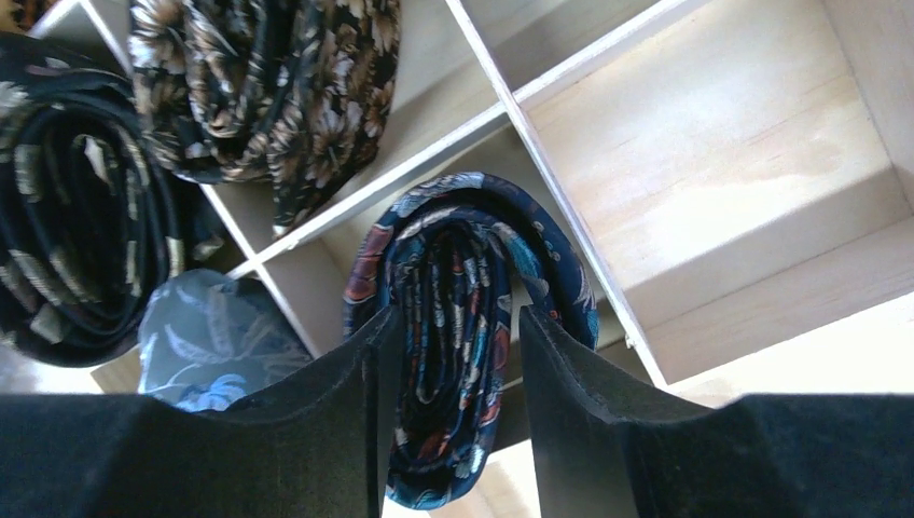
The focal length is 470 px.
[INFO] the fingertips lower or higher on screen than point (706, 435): Higher.
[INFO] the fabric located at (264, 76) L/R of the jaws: Left.
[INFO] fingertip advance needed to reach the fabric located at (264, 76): 45 millimetres.
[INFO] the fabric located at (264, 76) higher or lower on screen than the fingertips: Higher.
